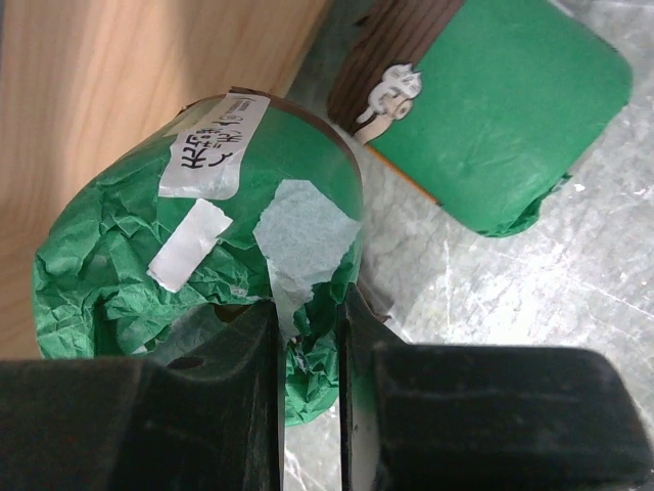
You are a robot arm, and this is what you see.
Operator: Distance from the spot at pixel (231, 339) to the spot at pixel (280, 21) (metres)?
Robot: 0.199 m
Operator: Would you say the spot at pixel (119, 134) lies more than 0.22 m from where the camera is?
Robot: yes
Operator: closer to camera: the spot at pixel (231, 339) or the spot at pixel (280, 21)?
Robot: the spot at pixel (231, 339)
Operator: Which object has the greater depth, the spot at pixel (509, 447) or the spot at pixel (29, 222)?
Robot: the spot at pixel (29, 222)
